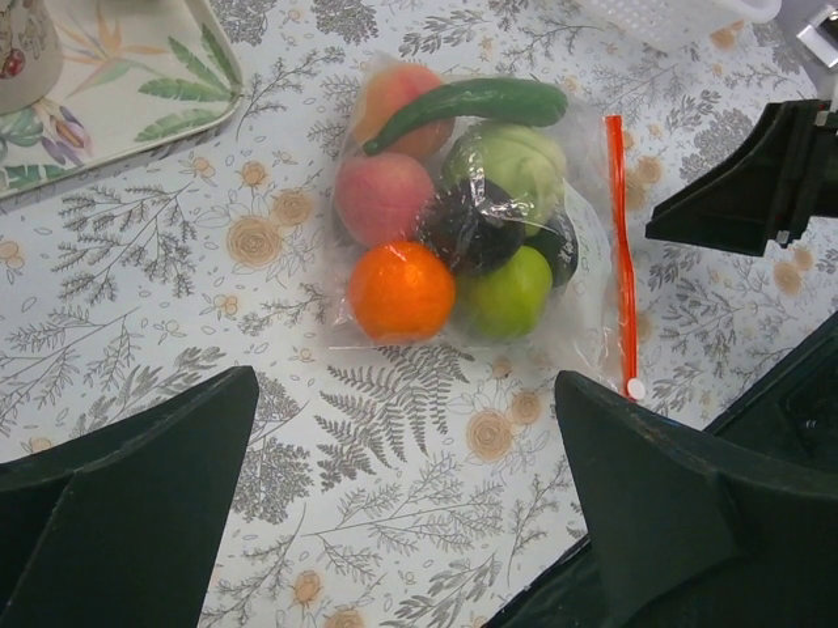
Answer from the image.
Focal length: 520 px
**To approach the long green pod from its side facing toward the gripper, should you come in from the right or left, in the camera's view?**
left

**If this image is rotated 90 degrees clockwise, would the pale green round fruit near (502, 301) end up below or above the gripper?**
below

**Gripper's trailing side when heading for the long green pod, camera view: right or left?**
left

**Reading the photo row by row from the top, which of the long green pod or the pale green round fruit near (502, 301) would you reach first?**
the long green pod

